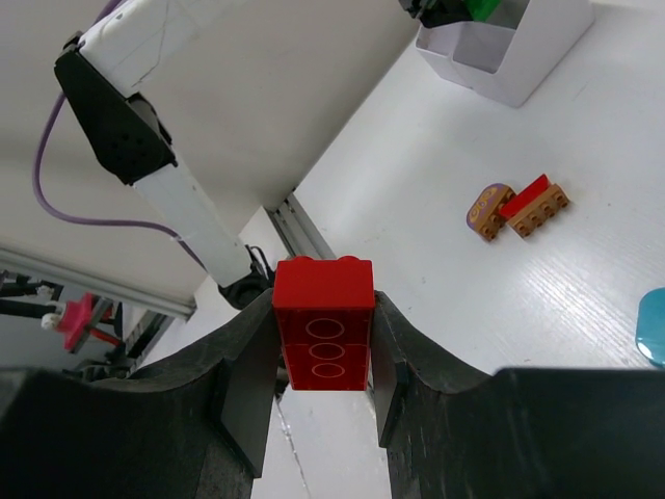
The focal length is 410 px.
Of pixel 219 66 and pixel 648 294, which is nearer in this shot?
pixel 648 294

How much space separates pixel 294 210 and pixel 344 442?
0.450 meters

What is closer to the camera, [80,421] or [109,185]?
[80,421]

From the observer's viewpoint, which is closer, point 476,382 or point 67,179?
point 476,382

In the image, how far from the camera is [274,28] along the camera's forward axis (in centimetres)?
70.8

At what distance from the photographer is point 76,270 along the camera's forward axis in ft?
2.574

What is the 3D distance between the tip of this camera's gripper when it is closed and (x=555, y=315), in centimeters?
34.5

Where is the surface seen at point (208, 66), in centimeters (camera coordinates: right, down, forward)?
(-22.9, -31.1, 69.7)

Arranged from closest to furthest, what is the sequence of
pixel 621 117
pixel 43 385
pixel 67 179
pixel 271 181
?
pixel 43 385 → pixel 621 117 → pixel 67 179 → pixel 271 181

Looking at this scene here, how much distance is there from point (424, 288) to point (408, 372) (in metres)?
0.465

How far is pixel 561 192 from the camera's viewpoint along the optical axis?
0.428 m

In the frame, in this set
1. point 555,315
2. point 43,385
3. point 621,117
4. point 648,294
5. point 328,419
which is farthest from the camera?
point 328,419

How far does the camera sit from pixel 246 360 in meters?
0.094

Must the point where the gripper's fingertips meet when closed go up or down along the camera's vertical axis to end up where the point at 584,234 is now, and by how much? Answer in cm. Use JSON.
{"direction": "up", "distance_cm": 3.2}

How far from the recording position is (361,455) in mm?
492

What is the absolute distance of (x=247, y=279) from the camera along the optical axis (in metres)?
0.575

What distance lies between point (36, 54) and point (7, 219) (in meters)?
0.289

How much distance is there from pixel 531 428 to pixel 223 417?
6.2 centimetres

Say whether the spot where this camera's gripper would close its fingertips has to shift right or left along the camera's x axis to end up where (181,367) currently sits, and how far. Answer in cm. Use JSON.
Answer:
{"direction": "left", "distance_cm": 2.5}

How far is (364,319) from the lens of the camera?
0.424ft

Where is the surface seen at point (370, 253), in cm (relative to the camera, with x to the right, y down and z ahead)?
(4.4, 1.0, 62.2)

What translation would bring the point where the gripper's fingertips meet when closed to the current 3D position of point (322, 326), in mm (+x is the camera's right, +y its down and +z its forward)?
(0, 7, -17)

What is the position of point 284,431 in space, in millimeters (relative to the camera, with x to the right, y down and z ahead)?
(-85, 274, 600)

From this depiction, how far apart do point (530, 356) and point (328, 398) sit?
0.275m

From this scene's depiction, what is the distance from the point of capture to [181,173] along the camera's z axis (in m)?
0.453

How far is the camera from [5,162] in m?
0.649

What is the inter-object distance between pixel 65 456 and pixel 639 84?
1.865 ft
